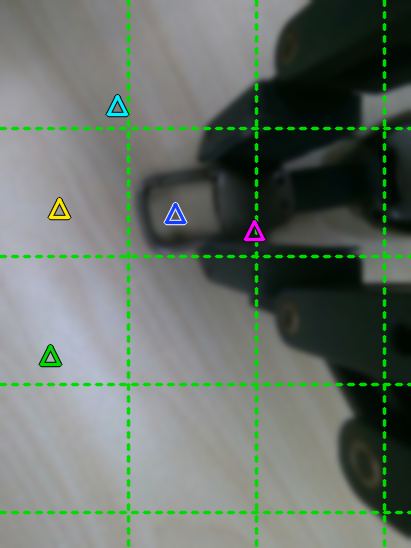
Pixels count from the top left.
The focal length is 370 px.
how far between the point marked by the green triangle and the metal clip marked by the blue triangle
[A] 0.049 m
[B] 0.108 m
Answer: A
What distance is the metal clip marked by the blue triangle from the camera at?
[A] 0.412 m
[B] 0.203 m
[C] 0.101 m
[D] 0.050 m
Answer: C
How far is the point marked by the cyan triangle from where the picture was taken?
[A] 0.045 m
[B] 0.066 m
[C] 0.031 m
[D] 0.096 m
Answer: D
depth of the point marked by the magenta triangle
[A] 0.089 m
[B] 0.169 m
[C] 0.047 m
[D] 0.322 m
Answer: A
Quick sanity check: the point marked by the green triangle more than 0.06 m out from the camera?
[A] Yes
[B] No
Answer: A
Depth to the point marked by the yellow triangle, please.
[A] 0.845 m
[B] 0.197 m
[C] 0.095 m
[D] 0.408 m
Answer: C
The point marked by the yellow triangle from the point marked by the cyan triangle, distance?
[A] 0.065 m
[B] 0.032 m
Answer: B
